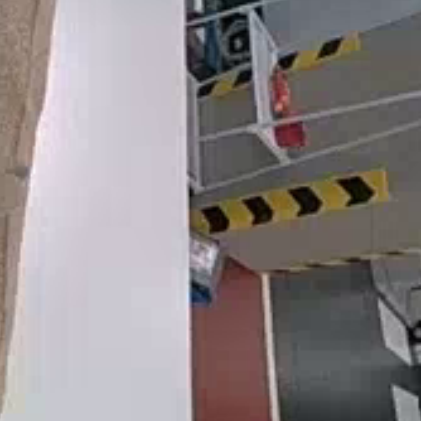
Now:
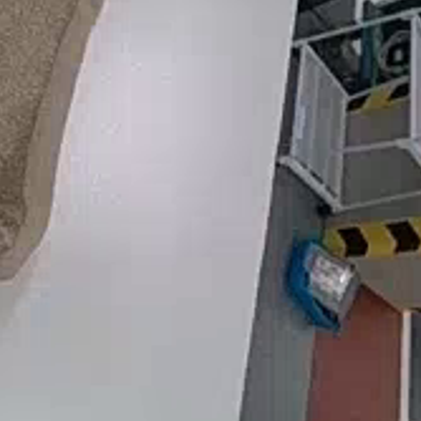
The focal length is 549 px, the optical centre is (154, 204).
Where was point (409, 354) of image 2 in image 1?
[270, 311]
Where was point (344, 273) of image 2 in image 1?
[211, 250]
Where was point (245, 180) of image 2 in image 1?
[174, 243]
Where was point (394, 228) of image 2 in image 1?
[250, 203]
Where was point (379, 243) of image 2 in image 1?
[238, 218]
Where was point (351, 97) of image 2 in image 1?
[201, 83]
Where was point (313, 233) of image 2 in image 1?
hidden
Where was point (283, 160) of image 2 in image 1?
hidden
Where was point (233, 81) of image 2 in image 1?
[154, 160]
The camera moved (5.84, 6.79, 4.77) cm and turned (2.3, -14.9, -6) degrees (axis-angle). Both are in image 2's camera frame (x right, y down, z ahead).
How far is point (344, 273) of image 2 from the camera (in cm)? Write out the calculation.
Match in image 1: (211, 250)
Lens distortion: small
Without the rotation = (211, 250) rotated by (-2.3, 14.9, 6) degrees = (356, 290)
Disparity in y = 290 - 273 = 17 px
Pixels from centre = 290 - 204 = 86 px
Depth = (focal length * move down - pixels from centre * move ahead) / disparity = (549 * 6.79 - 86 * 4.77) / 17 = (3727.71 - 410.22) / 17 = 3317.49 / 17 = 195.1 cm
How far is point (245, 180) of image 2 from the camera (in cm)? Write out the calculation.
Match in image 1: (174, 243)
Lens distortion: small
Without the rotation = (174, 243) rotated by (-2.3, 14.9, 6) degrees = (316, 277)
Disparity in y = 277 - 180 = 97 px
Pixels from centre = 277 - 204 = 73 px
Depth = (focal length * move down - pixels from centre * move ahead) / disparity = (549 * 6.79 - 73 * 4.77) / 97 = (3727.71 - 348.21) / 97 = 3379.5 / 97 = 34.8 cm
